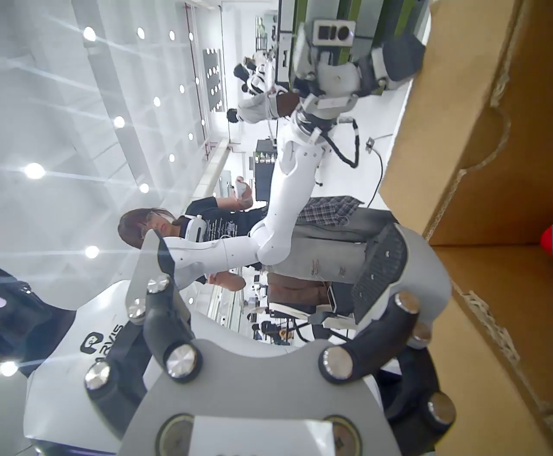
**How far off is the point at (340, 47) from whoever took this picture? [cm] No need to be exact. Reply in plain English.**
27 cm from the camera.

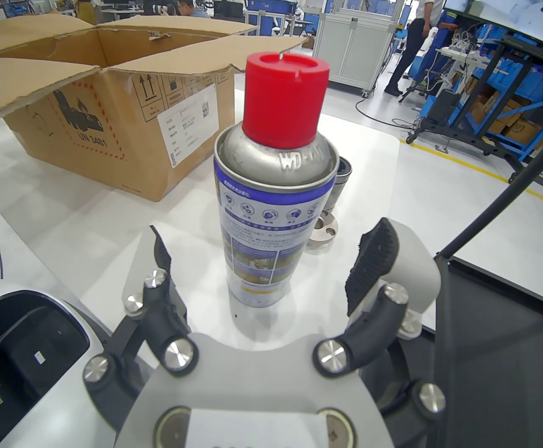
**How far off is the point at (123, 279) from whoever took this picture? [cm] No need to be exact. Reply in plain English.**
21 cm from the camera.

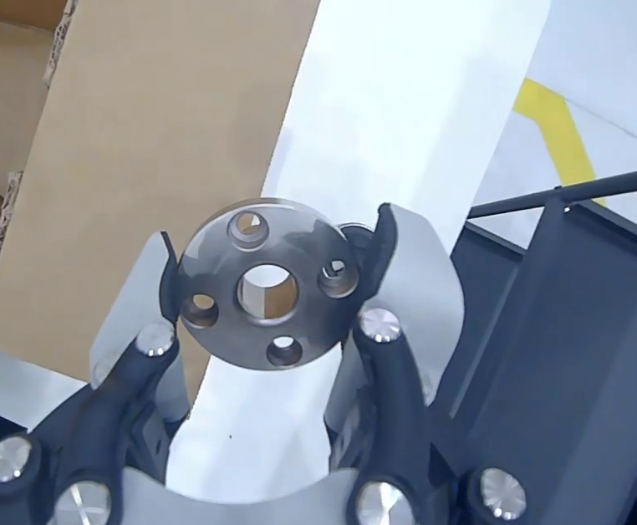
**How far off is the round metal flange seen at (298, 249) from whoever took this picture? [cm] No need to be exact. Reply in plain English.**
11 cm from the camera.

